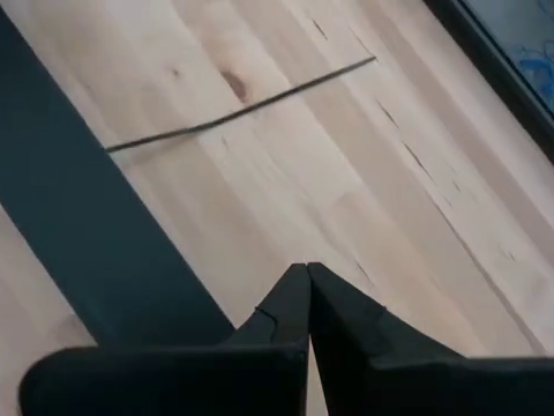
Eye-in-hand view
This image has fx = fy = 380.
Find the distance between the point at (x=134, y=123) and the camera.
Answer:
approximately 20.9 centimetres
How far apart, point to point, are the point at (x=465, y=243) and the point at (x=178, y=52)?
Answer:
approximately 22.1 centimetres
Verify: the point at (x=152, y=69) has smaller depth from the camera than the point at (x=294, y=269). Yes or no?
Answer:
no
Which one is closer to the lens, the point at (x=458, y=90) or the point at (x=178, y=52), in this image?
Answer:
the point at (x=178, y=52)
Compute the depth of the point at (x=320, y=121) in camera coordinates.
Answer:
approximately 24.4 centimetres
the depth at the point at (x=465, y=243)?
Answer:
approximately 24.4 centimetres
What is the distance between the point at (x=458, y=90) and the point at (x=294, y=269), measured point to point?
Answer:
approximately 26.3 centimetres
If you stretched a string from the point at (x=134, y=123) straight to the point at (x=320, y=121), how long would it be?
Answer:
approximately 11.5 centimetres
